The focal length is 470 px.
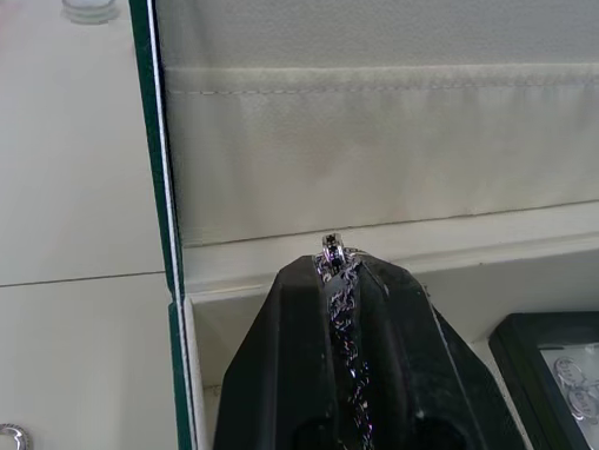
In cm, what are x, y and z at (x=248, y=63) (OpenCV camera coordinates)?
(-1.4, -4.4, 12.6)

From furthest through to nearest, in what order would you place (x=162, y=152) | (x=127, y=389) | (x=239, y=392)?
1. (x=127, y=389)
2. (x=162, y=152)
3. (x=239, y=392)

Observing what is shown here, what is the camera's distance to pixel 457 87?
0.14 m

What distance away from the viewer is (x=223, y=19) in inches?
4.68

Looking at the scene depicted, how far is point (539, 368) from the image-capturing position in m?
0.17

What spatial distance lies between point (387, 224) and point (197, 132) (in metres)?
0.07

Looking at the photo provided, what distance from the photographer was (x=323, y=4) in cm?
12.3

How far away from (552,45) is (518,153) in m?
0.04

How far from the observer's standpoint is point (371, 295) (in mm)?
81

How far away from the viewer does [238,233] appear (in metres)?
0.15

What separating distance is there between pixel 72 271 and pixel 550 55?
207 millimetres

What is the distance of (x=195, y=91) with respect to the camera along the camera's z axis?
126 millimetres

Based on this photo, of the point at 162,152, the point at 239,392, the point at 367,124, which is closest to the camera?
the point at 239,392

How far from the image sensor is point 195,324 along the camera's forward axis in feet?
0.45

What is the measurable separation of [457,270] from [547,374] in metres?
0.06

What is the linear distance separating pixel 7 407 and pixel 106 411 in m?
0.04

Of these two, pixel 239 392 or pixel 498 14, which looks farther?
pixel 498 14

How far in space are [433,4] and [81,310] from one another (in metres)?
0.18

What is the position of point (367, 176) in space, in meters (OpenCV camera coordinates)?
(0.022, -0.016, 0.152)

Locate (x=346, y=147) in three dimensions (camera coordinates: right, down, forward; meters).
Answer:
(0.014, -0.024, 0.145)

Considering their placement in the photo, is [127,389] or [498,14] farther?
[127,389]

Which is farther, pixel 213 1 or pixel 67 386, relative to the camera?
pixel 67 386

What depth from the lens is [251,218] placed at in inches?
5.86
